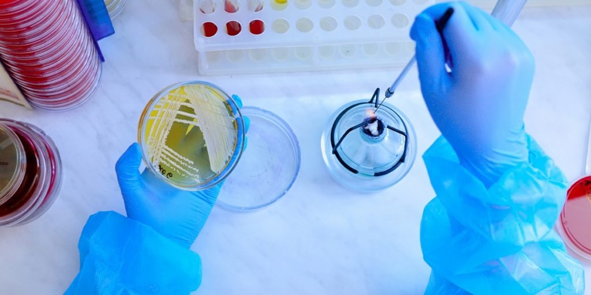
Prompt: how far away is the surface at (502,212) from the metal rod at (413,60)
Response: 13.2 cm.

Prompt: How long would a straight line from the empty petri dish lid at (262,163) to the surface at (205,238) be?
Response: 8.8 cm.

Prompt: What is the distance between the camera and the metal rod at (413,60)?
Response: 49.2 cm.

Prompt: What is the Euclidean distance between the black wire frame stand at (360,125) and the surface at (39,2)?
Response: 27.4 cm.

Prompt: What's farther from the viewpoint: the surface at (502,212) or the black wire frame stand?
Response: The black wire frame stand.

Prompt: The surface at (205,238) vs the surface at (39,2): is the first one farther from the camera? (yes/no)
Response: Yes.

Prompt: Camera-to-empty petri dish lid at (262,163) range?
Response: 61.7 cm.

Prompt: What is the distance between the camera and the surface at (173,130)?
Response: 54.5 cm.

